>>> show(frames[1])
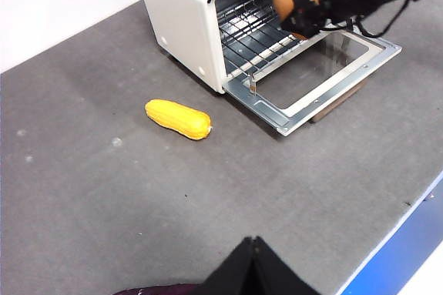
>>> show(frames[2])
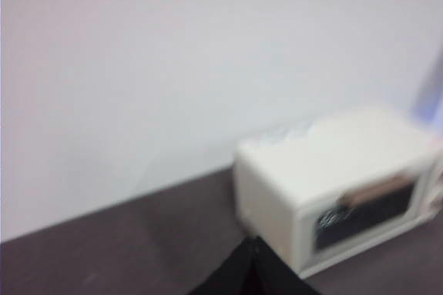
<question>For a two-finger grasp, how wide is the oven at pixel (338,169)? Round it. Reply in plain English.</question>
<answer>Approximately 28 cm.</answer>
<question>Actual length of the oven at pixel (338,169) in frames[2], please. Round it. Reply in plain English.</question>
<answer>It comes to about 41 cm.</answer>
